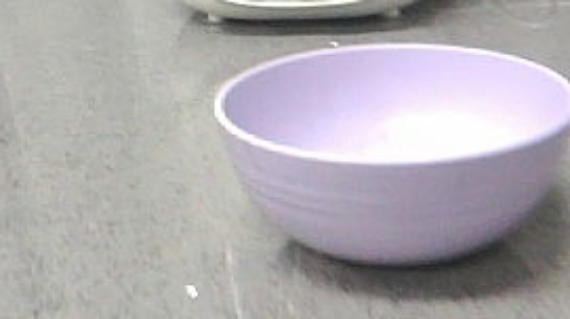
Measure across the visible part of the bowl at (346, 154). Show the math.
True span ≈ 11.3 cm
Edges: (230, 154), (560, 154)
Span in the image = 560 − 230 = 330 px
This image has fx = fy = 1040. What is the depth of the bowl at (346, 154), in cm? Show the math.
Depth = focal length × true span / span in the image = 1040 × 11.3 / 330 = 35.6 cm
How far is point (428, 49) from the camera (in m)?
0.44
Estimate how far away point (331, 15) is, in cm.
68.7
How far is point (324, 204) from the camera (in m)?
0.35
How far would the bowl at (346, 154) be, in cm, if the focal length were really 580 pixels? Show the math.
Depth = focal length × true span / span in the image = 580 × 11.3 / 330 = 19.9 cm
